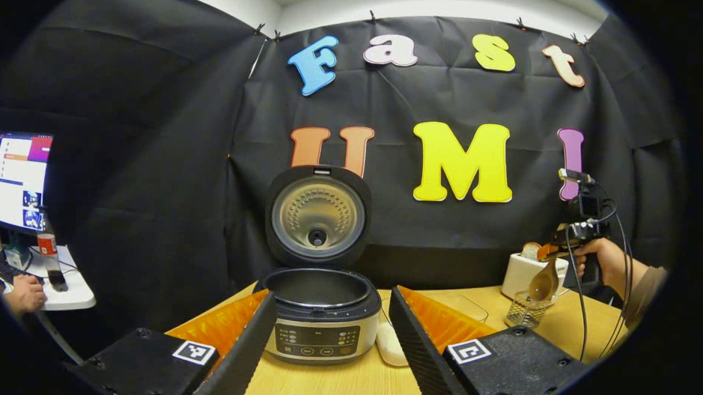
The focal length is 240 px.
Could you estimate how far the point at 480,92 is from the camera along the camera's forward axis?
26.66 inches

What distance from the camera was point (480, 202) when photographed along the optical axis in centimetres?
67.4

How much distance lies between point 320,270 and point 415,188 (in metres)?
0.431

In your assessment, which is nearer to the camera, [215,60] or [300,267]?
[300,267]

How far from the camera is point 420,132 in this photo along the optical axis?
2.405 feet

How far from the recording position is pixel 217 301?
811 mm

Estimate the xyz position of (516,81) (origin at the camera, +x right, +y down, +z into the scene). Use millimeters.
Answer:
(633, -486, 626)

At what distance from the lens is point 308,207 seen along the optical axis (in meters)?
0.483

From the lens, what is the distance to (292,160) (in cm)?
83.9

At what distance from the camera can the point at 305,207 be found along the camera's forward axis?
0.483m

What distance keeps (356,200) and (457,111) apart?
53.7 cm

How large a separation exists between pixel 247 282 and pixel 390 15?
1.527 metres

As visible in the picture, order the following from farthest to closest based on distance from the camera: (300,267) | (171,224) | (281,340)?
(171,224) > (300,267) > (281,340)

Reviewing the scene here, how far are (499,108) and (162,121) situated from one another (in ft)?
3.993

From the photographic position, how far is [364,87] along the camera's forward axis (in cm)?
80.8

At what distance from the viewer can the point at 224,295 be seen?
2.761ft

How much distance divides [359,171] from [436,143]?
0.905ft

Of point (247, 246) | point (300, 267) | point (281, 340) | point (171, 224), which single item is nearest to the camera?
point (281, 340)

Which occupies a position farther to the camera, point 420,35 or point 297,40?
point 297,40

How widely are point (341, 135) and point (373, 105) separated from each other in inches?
6.76

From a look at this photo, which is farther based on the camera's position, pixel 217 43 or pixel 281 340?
pixel 217 43

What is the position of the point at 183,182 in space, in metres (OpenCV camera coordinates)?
(-0.623, -0.058, 0.724)

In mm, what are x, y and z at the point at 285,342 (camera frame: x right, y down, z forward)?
(-90, 235, 270)
